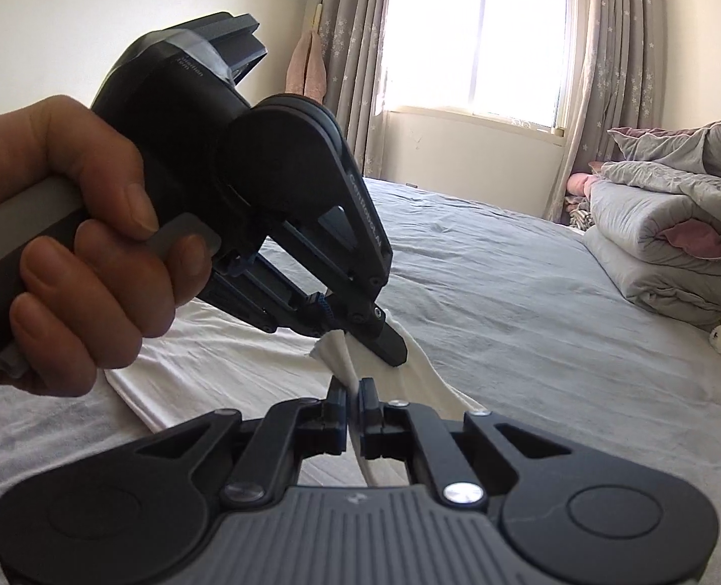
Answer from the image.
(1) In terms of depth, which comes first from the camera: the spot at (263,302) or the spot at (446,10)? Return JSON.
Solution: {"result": "spot at (263,302)"}
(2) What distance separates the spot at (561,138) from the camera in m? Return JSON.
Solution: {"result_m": 2.090}
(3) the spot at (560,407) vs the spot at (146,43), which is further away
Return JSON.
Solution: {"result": "spot at (560,407)"}
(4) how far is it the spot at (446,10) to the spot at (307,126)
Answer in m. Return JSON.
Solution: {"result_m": 2.921}
